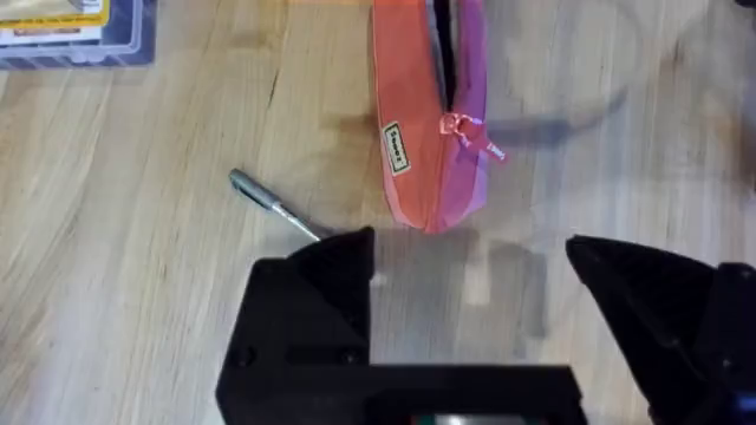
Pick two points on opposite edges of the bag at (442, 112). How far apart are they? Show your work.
True size ≈ 7.9 cm
Edges: (378, 118), (485, 109)
Apparent size = √((485 - 378)² + (118 - 109)²) = 107 px
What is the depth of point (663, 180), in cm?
35.4
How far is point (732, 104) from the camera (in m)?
0.363
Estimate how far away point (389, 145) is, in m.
0.313
